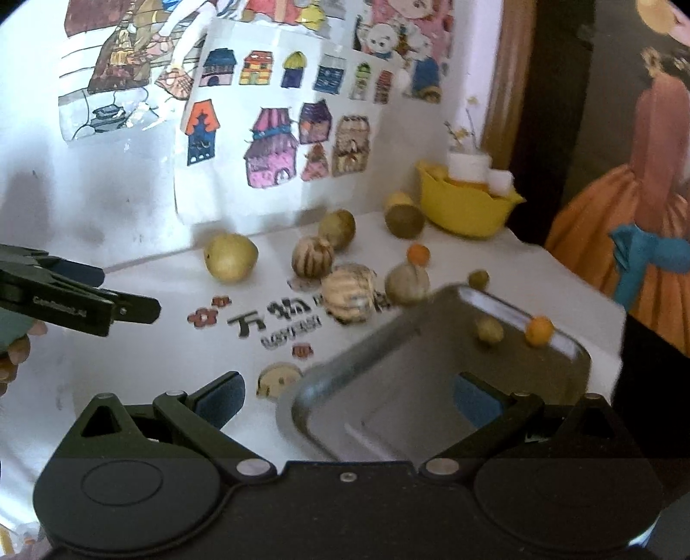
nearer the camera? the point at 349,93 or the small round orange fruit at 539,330 The small round orange fruit at 539,330.
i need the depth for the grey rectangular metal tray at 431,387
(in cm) 26 centimetres.
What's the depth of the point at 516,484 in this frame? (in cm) 5 centimetres.
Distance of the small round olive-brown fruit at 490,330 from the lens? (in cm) 31 centimetres.
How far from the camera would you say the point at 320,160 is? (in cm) 44 centimetres.
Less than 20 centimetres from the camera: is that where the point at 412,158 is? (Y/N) N.
